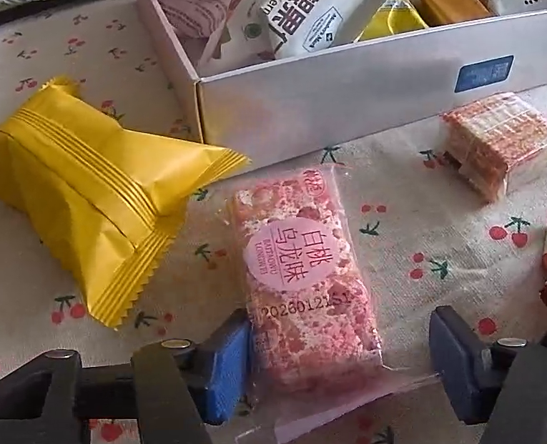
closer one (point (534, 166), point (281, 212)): point (281, 212)
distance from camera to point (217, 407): 10.2 centimetres
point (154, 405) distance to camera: 8.3 centimetres
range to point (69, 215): 16.1 centimetres
